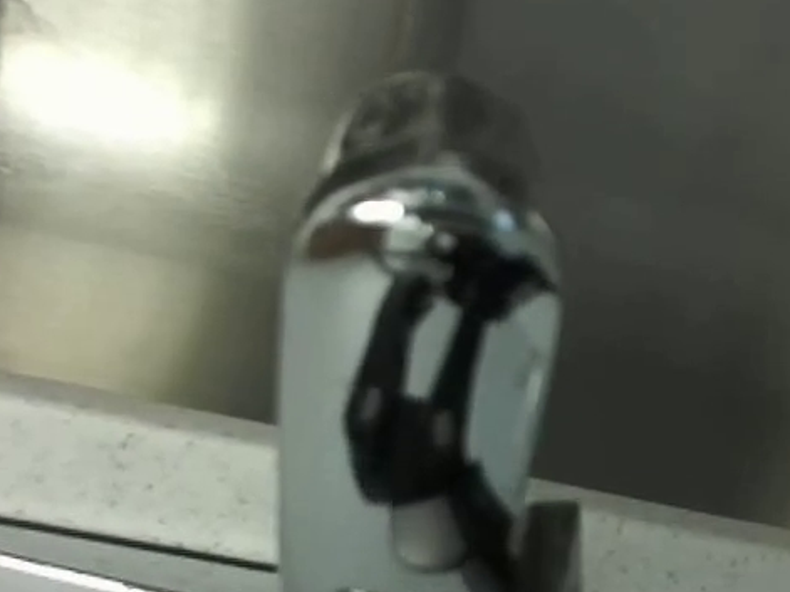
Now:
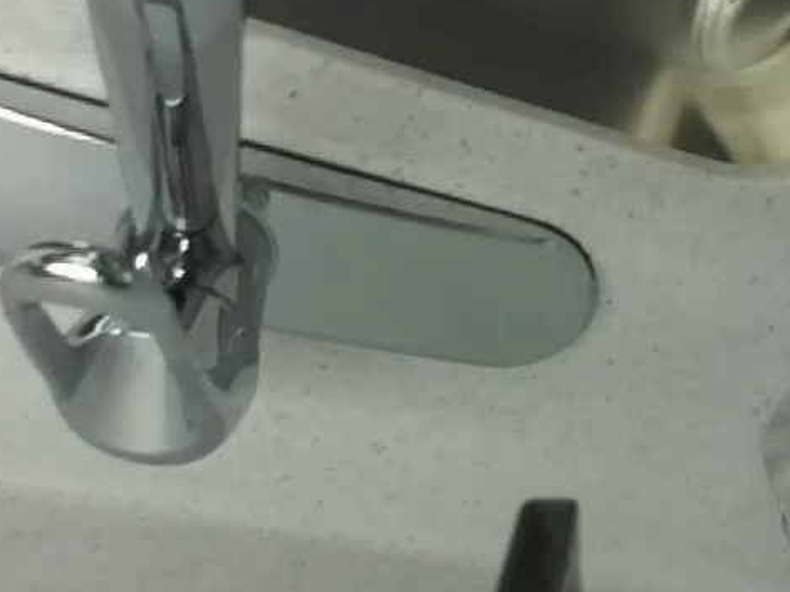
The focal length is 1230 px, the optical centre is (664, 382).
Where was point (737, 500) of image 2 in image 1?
out of view
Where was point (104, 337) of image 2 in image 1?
out of view
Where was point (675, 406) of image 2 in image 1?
out of view
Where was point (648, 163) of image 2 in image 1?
out of view
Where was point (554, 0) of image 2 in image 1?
[733, 358]
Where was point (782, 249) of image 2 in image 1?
out of view
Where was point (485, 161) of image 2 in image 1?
out of view
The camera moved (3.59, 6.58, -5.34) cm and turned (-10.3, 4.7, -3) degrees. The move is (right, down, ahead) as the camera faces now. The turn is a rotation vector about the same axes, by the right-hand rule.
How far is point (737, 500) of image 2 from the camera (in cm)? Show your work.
Same point in image 1: out of view, so can't triangulate
Depth by eye: about 51.4 cm
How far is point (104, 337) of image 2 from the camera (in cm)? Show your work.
Same point in image 1: out of view, so can't triangulate
Depth by eye: about 28.3 cm
